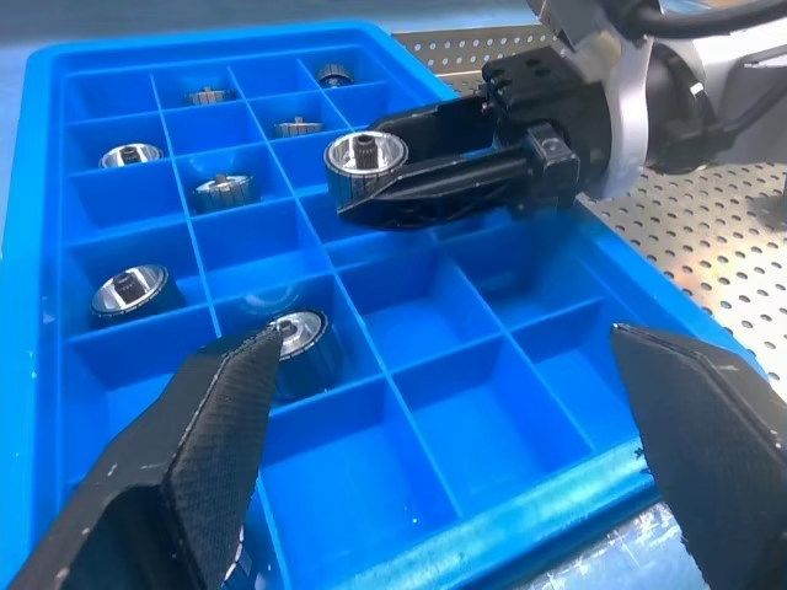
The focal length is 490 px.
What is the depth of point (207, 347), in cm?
8.6
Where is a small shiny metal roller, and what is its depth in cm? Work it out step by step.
Location: (127, 154)
Edges: (101, 159), (160, 149)
Apparent size = √((160 − 101)² + (159 − 149)²) = 60 px
True size ≈ 3.3 cm
Depth = focal length × true size / apparent size = 490 × 3.3 / 60 = 26.9 cm
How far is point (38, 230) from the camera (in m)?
0.20
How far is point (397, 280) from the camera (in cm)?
23.8
